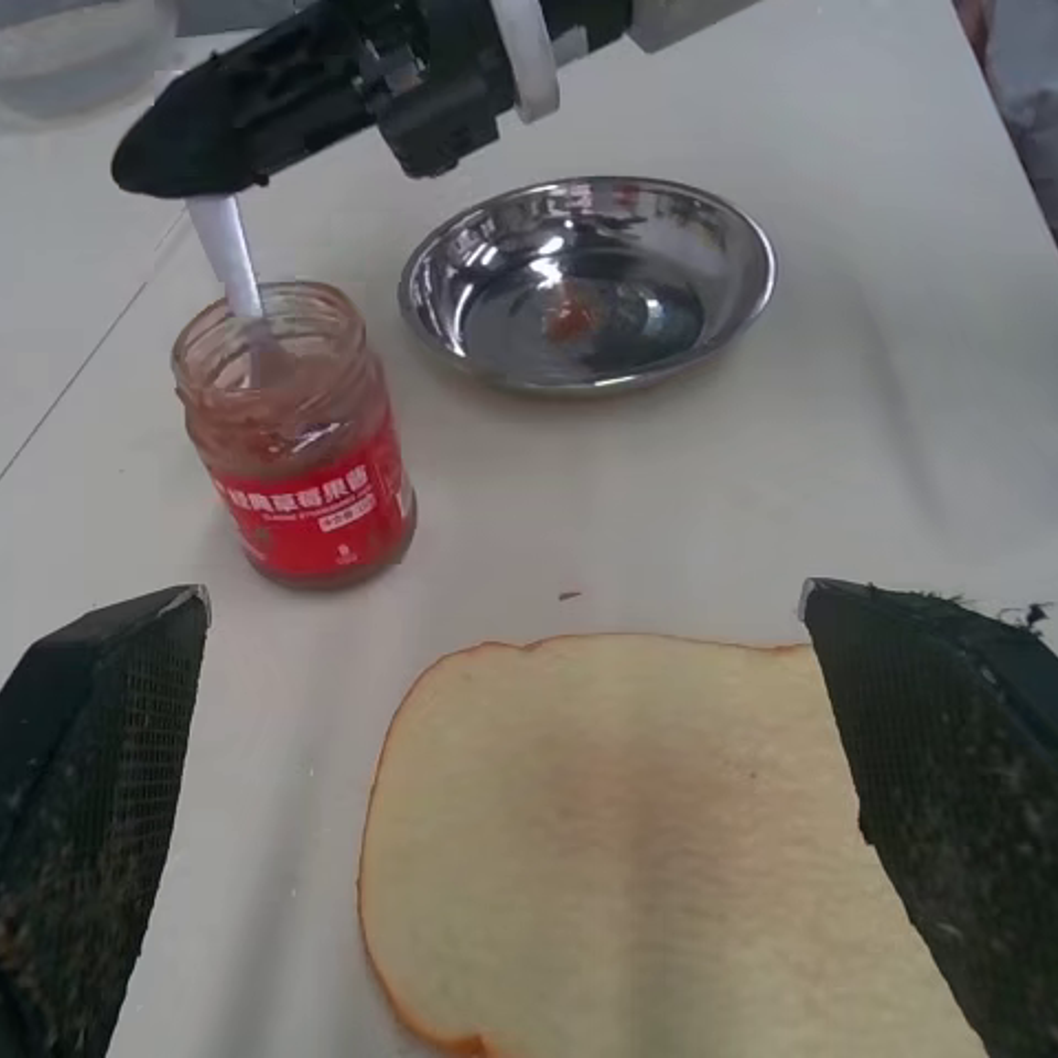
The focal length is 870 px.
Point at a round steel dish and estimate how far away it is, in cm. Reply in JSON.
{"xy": [591, 285], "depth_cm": 35.6}
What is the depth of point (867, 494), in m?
0.275
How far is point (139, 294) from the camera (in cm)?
44.0
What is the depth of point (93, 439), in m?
0.369
